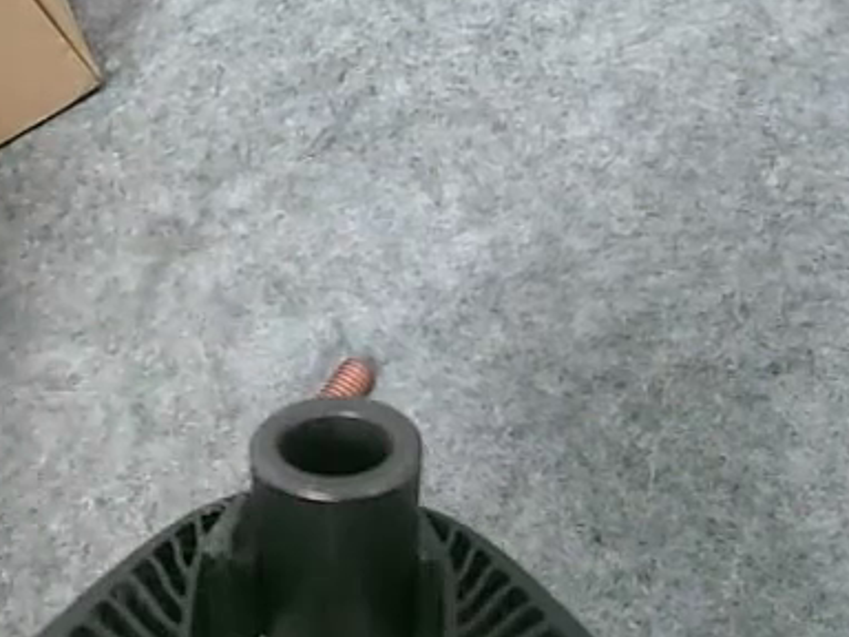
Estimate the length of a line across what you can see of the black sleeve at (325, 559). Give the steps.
Real span ≈ 2.1 cm
Edges: (236, 557), (415, 563)
Span in pixels = √((415 − 236)² + (563 − 557)²) = 179 px
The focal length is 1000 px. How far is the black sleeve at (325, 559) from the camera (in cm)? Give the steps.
Distance from the camera = focal length × real span ÷ span in pixels = 1000 × 2.1 ÷ 179 = 11.7 cm
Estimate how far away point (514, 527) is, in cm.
22.8
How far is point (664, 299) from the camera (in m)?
0.241
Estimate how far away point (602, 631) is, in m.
0.214
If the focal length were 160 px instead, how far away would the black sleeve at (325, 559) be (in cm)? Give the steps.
Distance from the camera = focal length × real span ÷ span in pixels = 160 × 2.1 ÷ 179 = 1.9 cm
